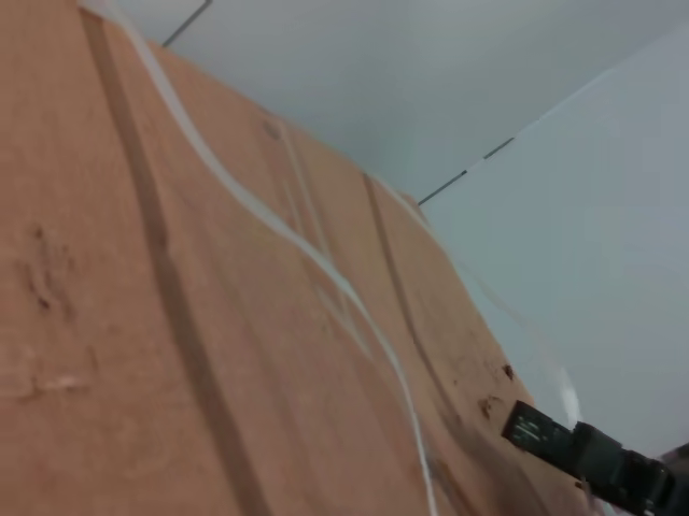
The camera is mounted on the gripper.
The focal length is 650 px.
which is deeper the spot at pixel 90,165 or the spot at pixel 320,106 the spot at pixel 320,106
What is the distance between the spot at pixel 320,106 and the spot at pixel 90,165, measured point to point? 528mm
Please compute the straight-line distance between the spot at pixel 140,177 and the spot at pixel 360,458. 118mm
